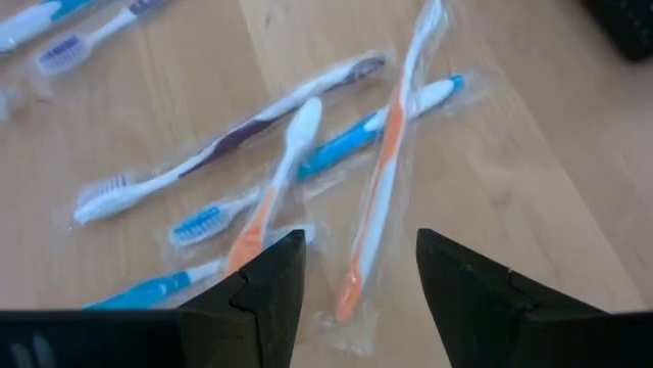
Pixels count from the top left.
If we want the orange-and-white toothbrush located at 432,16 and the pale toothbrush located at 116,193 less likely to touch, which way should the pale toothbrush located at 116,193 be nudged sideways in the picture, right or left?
Left.
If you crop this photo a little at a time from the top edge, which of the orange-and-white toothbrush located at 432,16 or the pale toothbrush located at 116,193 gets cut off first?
The orange-and-white toothbrush.
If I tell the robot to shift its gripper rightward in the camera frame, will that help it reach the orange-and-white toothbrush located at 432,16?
Yes.
